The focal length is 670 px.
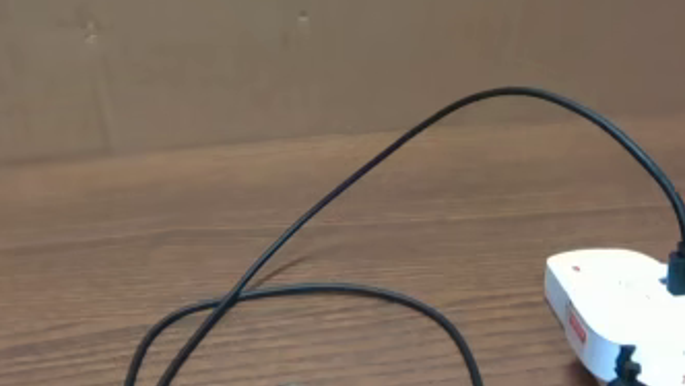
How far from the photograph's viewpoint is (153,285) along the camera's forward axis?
17.15 inches

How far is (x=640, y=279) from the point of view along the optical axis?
0.336 m

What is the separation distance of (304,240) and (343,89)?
0.628 ft

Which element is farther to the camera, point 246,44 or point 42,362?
point 246,44

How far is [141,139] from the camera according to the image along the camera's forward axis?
2.041ft

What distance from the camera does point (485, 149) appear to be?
1.947 feet

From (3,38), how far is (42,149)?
4.37 inches

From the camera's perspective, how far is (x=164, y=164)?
0.599m

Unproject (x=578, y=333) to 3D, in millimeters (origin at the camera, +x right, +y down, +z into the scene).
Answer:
(111, 66, 335)

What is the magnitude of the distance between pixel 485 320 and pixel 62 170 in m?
0.406

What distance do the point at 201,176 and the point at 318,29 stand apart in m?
0.166

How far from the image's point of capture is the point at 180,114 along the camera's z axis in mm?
614

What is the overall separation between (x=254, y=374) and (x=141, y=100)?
0.335 metres

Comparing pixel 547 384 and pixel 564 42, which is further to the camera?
pixel 564 42

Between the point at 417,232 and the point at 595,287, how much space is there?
155 millimetres

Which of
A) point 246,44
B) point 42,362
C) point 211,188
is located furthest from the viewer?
point 246,44

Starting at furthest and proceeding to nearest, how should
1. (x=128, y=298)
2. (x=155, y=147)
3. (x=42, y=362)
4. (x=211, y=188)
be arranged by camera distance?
(x=155, y=147)
(x=211, y=188)
(x=128, y=298)
(x=42, y=362)

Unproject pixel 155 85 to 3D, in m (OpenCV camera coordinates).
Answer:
(-0.173, -0.099, 0.600)

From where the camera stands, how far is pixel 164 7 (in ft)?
1.865

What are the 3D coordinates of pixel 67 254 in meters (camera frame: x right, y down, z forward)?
(-0.202, 0.045, 0.473)

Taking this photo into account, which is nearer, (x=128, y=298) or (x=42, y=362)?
(x=42, y=362)

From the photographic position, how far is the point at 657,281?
0.331m

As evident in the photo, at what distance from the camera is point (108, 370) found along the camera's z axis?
1.203 ft
